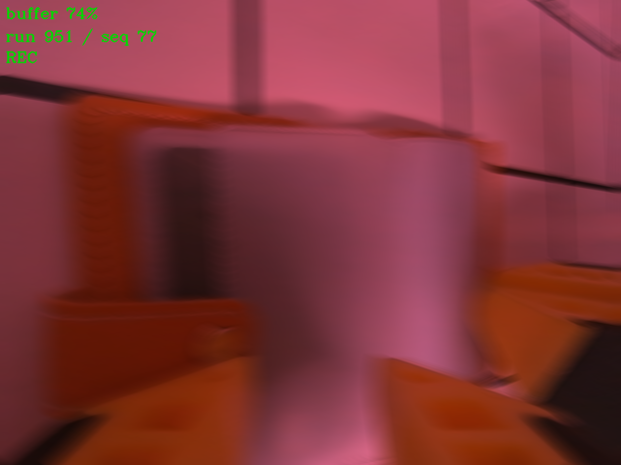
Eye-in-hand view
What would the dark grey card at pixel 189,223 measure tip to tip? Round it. roughly 3 cm
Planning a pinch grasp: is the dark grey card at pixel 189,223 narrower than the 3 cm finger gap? yes
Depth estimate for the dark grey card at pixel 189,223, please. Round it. roughly 9 cm
